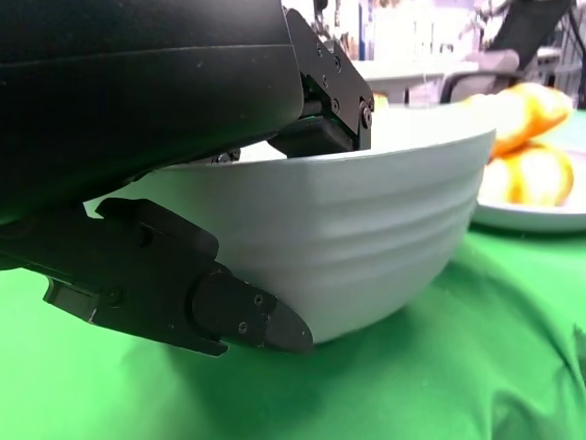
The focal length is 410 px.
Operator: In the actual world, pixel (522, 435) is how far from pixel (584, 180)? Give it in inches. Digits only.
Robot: 12.0
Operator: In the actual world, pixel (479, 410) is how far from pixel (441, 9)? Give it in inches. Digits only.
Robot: 240.0
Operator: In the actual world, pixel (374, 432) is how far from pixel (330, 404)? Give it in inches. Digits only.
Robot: 0.8
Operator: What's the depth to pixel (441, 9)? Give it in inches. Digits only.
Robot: 206.4
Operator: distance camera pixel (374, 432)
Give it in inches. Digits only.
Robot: 6.0
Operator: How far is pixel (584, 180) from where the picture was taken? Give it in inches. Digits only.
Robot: 14.3
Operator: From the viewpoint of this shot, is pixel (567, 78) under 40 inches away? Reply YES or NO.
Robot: NO
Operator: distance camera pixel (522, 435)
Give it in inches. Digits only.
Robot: 6.0
